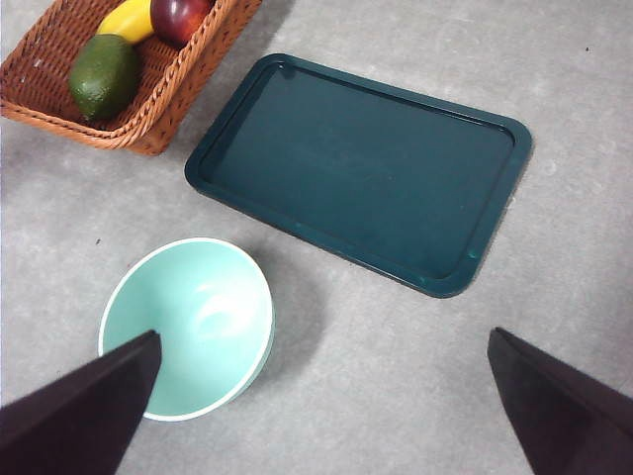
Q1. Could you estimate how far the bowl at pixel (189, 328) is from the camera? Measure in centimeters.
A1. 34.4 centimeters.

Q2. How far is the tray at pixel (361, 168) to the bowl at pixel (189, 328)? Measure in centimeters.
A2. 18.9 centimeters.

